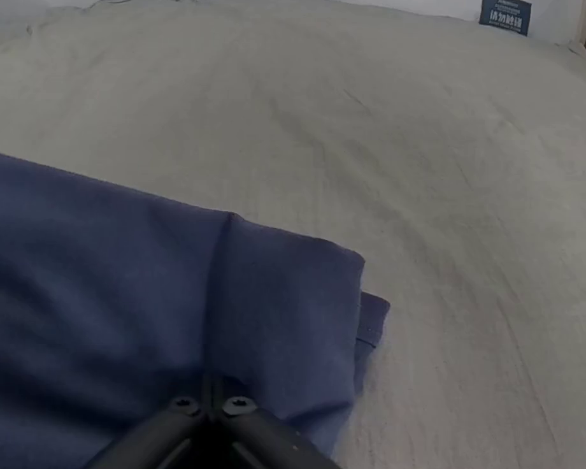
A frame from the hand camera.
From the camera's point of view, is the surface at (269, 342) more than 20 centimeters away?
No

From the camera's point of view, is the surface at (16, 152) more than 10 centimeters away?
Yes

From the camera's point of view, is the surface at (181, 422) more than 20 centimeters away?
No

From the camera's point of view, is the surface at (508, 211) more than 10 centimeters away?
Yes

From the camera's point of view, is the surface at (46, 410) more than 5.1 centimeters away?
Yes

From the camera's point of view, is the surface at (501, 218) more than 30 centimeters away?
No

